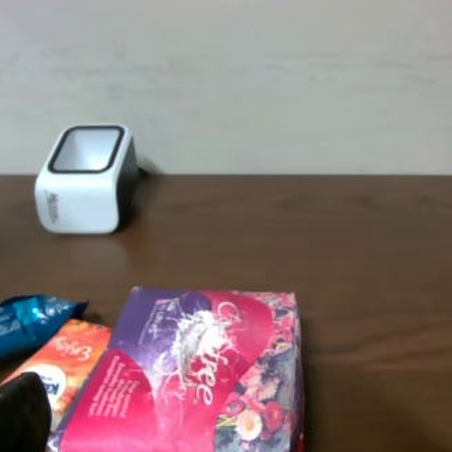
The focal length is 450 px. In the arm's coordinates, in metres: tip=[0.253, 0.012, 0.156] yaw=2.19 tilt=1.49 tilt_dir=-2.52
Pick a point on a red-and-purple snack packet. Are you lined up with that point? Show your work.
Red-and-purple snack packet: at (184, 416)
Going straight down, the gripper lands: below the image
Error right in the image ≈ -0.040 m
Error up in the image ≈ 0.084 m
Image right, in the arm's axes = (cos(yaw), sin(yaw)) = (cos(2.19), sin(2.19)) = (-0.580, 0.814)
Image up, in the arm's axes = (-sin(yaw), cos(yaw)) = (-0.814, -0.580)
Move = error right × image right + error up × image up = -0.040 × (-0.580, 0.814) + 0.084 × (-0.814, -0.580) = (-0.045, -0.081) m
New position = tip + move = (0.253, 0.012) + (-0.045, -0.081) = (0.208, -0.069) m
Distance to move = √((-0.045)² + (-0.081)²) = 0.093 m
Lined up (within 0.02 m)? 0.093 ≥ 0.02, so no
